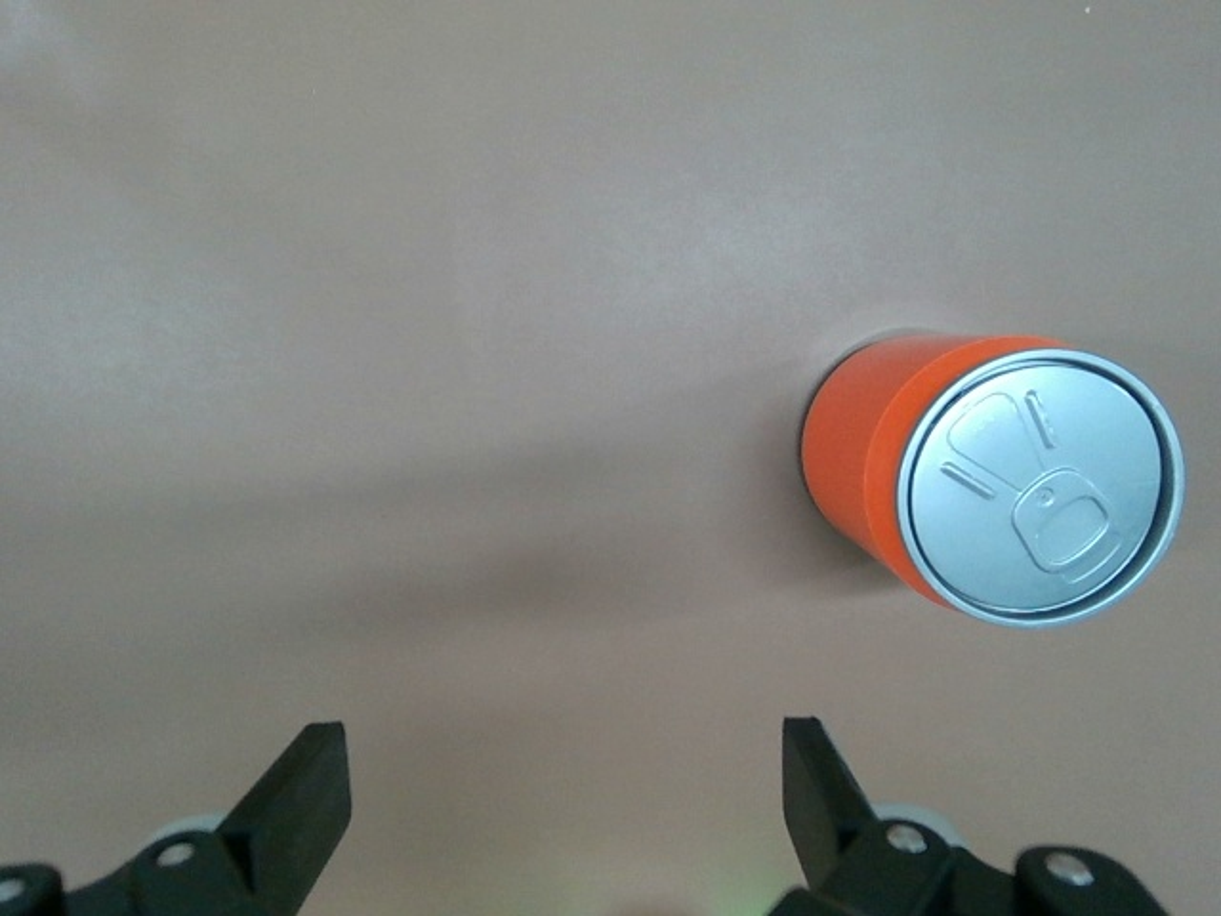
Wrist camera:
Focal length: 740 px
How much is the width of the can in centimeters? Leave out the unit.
16.2
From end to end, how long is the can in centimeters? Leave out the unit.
24.6
